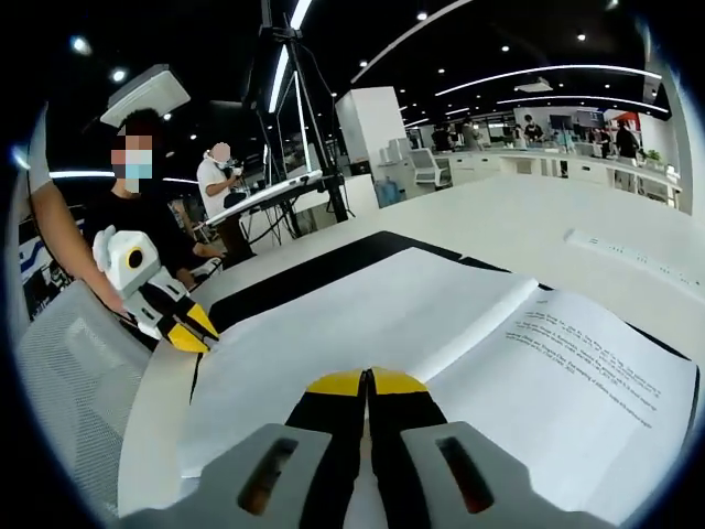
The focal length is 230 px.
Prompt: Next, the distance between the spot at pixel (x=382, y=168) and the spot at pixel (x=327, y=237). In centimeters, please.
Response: 404.0 cm.

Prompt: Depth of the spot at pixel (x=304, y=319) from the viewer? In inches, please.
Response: 8.5 in.

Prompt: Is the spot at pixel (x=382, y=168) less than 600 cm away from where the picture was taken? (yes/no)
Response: Yes.

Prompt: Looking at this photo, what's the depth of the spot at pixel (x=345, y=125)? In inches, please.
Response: 167.4 in.

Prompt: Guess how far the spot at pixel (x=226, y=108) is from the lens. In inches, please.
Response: 42.6 in.

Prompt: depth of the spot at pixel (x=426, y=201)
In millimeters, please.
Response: 549 mm.

